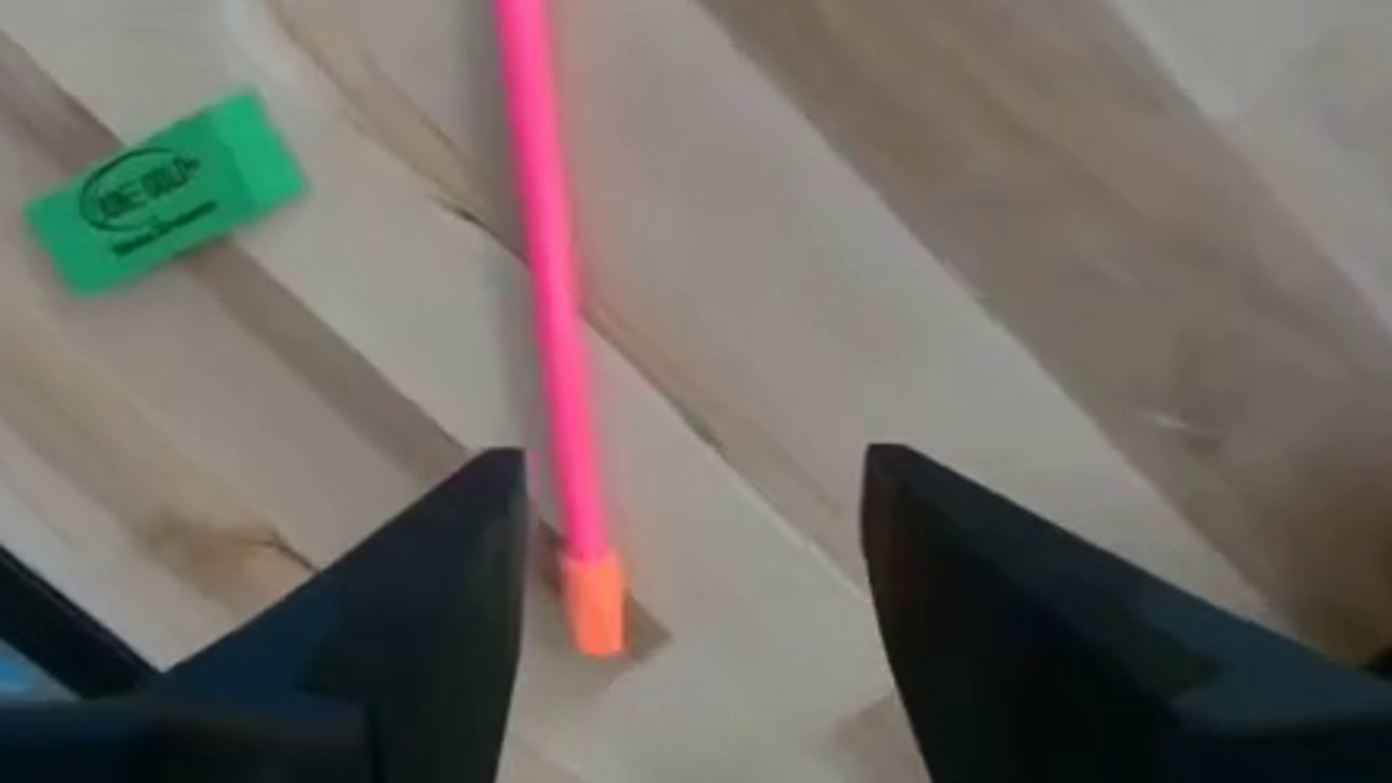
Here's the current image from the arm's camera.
- Find the true width of the printed green eraser.
(1) 0.009 meters
(2) 0.004 meters
(3) 0.020 meters
- (3) 0.020 meters
- Can you estimate how far the pink pencil located at (x=521, y=122) is from the printed green eraser located at (x=163, y=191)?
(1) 0.066 meters
(2) 0.035 meters
- (1) 0.066 meters
- What's the depth to the pink pencil?
(1) 0.108 meters
(2) 0.424 meters
(3) 0.170 meters
(4) 0.268 meters
- (3) 0.170 meters
